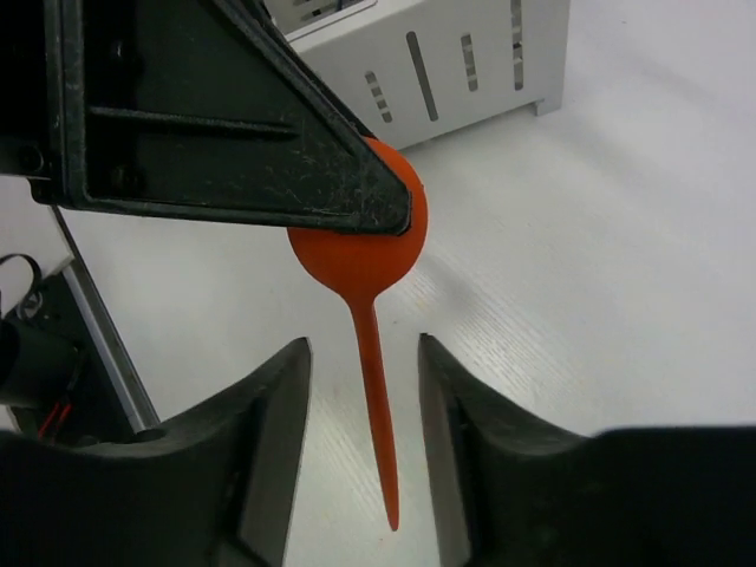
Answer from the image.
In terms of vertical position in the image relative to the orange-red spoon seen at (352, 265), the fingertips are further down.
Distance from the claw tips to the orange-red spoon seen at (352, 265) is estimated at 3.2 cm.
